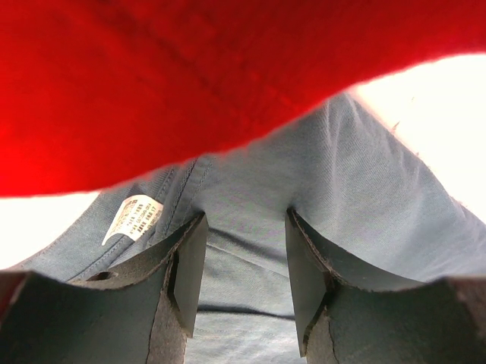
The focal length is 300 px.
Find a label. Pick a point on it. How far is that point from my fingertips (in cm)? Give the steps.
Where the fingertips would meet: at (243, 220), depth ≈ 14.9 cm
Label: at (139, 212), depth ≈ 13.7 cm
Forward = object depth - fingertip depth = 13.7 - 14.9 = -1.2 cm
Right of the fingertips ≈ -4.8 cm
Down from the fingertips ≈ -0.5 cm
Straight-line distance = sqrt(forward^2 + right^2 + down^2) = sqrt((-1.2)^2 + (-4.8)^2 + (-0.5)^2) = 5.0 cm
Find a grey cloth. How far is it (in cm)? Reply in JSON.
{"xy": [335, 166], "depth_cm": 14.5}
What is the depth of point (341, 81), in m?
0.12
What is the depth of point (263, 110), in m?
0.12
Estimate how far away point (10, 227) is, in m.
0.13
